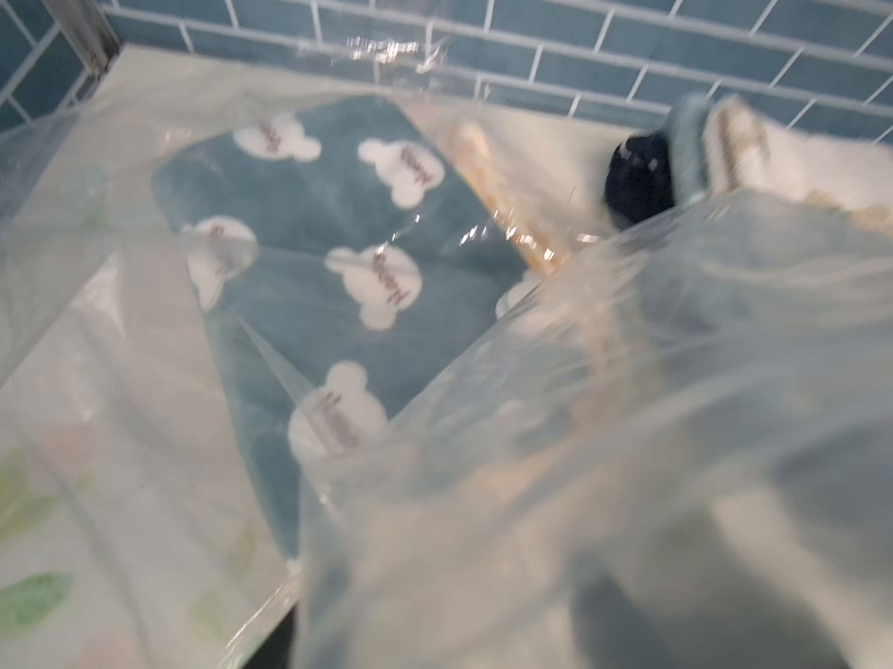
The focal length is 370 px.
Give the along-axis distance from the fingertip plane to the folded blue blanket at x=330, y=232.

Roughly 25.0 centimetres.

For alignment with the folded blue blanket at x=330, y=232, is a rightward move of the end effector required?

No.

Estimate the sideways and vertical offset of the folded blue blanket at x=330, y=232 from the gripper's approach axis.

10.5 centimetres to the left / 3.5 centimetres up.

